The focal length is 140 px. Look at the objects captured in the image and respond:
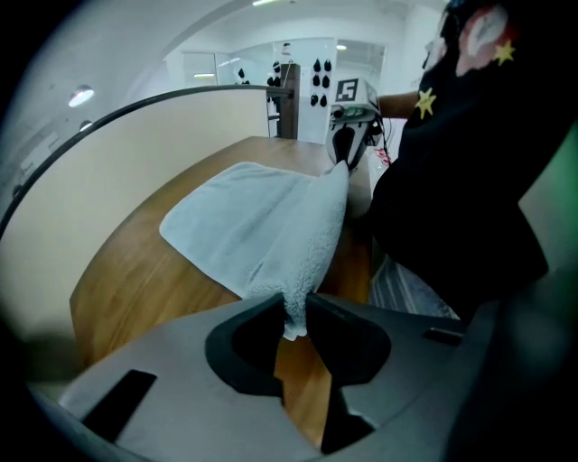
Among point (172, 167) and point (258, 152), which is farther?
point (258, 152)

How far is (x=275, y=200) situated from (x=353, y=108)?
0.825 ft

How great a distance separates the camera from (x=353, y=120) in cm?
22.2

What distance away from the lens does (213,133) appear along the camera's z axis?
441 millimetres

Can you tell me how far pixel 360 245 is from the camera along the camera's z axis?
0.214m

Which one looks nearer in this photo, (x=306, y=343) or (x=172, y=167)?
(x=306, y=343)

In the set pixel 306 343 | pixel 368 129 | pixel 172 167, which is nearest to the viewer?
pixel 306 343

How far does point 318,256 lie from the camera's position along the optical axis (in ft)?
0.396

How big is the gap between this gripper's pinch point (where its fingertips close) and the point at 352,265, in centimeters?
11.6

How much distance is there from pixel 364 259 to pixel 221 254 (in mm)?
222

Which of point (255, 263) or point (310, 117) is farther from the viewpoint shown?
point (310, 117)

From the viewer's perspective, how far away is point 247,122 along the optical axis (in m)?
0.579

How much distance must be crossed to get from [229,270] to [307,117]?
3.451 meters

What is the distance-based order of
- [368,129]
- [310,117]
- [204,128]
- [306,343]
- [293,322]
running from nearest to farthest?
[293,322] < [306,343] < [368,129] < [204,128] < [310,117]

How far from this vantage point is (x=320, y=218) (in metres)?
0.140

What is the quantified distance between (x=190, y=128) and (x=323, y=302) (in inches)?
24.13

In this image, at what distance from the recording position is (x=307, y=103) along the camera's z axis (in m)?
2.266

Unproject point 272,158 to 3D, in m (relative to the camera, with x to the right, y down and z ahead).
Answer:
(-0.068, -0.241, 0.430)

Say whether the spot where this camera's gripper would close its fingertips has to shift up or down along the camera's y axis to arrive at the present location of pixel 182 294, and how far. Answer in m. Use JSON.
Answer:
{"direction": "down", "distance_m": 0.041}

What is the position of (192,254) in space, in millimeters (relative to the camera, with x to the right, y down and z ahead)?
(-163, 41, 193)

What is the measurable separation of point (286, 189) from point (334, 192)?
0.165 m

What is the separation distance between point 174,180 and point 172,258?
31.5cm

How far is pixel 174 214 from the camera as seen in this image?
9.81 inches

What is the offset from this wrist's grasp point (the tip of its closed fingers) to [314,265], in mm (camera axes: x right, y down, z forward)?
(12, -21, 7)

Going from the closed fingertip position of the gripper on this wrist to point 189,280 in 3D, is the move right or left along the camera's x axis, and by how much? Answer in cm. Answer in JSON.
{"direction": "left", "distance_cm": 16.1}

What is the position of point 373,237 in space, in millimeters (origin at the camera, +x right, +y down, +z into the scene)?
(152, 16, 233)

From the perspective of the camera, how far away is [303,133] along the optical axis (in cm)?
281.1
